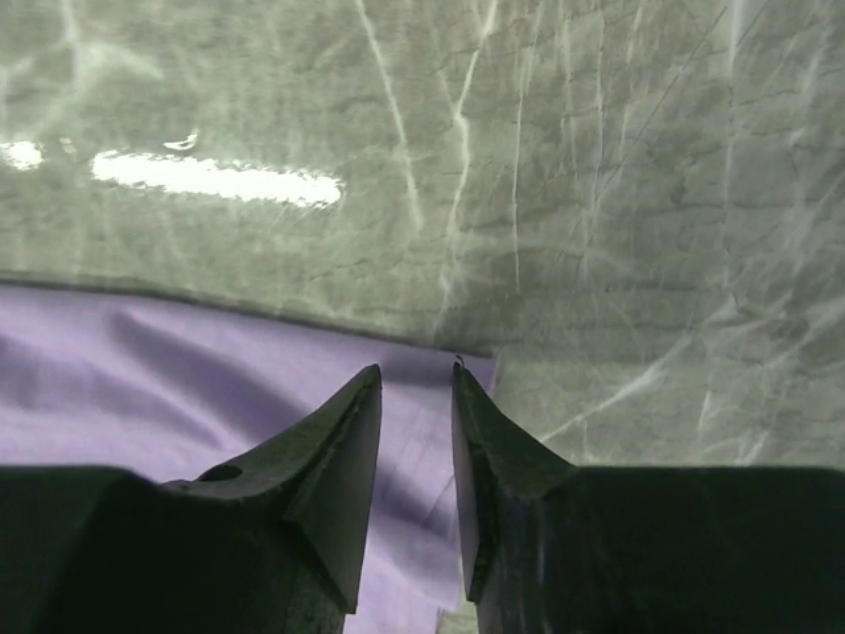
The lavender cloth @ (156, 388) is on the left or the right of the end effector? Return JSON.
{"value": "left"}
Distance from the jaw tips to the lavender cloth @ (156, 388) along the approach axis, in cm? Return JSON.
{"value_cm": 1.2}
